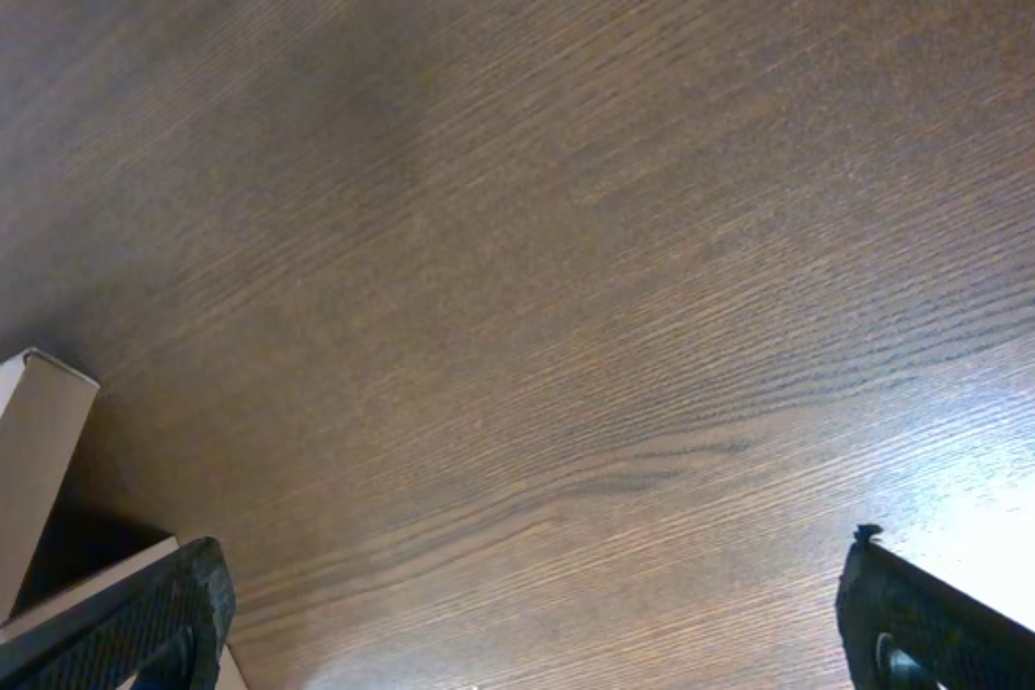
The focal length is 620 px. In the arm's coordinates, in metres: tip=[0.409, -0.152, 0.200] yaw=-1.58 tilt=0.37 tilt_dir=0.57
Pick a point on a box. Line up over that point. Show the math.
Box: at (8, 420)
Spot straight below the gripper: (630, 365)
Gap right in the picture: about -0.304 m
Gap up in the picture: about -0.031 m
Picture right, in the arm's axes = (cos(yaw), sin(yaw)) = (cos(-1.58), sin(-1.58)) = (-0.009, -1.000)
Picture up, in the arm's axes = (-sin(yaw), cos(yaw)) = (1.000, -0.009)
Move = gap right * picture right + gap up * picture up = -0.304 * (-0.009, -1.000) + (-0.031) * (1.000, -0.009) = (-0.028, 0.304) m
Goal = tip + move = (0.409, -0.152) + (-0.028, 0.304) = (0.381, 0.152) m
Distance to move = sqrt((-0.028)^2 + 0.304^2) = 0.305 m
Lined up to begin with (within 0.02 m)? 0.305 >= 0.02, so no
